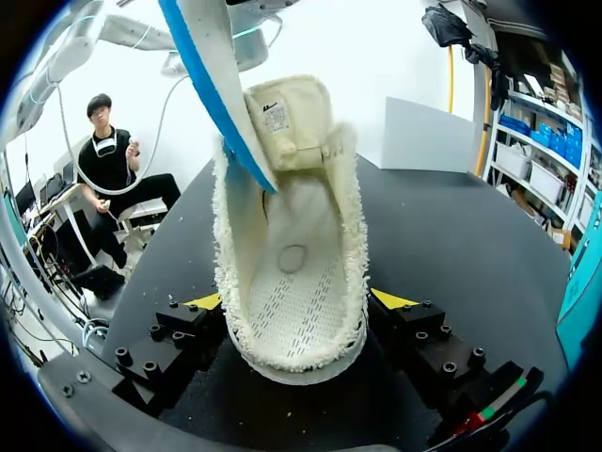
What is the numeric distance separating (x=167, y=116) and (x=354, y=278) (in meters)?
1.792

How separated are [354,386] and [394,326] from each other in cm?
4.3

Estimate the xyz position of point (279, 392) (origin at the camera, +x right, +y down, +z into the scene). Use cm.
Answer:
(-1.2, 8.8, 7.5)

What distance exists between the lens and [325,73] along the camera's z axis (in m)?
1.195

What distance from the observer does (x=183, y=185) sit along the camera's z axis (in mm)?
1551

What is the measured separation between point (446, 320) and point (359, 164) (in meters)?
0.330

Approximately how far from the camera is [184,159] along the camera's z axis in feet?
4.653

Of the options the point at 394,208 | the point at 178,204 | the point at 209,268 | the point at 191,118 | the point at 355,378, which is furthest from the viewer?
the point at 191,118

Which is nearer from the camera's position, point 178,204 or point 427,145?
point 178,204

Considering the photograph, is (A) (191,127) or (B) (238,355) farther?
(A) (191,127)

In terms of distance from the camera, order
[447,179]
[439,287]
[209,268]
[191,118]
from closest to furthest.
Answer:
[439,287]
[209,268]
[447,179]
[191,118]

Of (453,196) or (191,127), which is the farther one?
(191,127)

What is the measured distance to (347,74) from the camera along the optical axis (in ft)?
3.957

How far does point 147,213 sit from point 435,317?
219.1 cm

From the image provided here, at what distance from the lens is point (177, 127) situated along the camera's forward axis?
1243mm

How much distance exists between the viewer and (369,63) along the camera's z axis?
1148mm

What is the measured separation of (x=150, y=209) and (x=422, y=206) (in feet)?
7.050

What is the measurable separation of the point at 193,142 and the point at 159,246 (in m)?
1.553

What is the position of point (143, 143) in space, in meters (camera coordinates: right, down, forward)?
(-1.380, -0.693, 1.204)

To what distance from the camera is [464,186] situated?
0.300 meters

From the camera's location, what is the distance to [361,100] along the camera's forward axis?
4.370 feet

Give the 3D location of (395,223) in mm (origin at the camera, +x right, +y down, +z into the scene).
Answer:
(101, 0, 200)

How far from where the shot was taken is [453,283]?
12.5cm
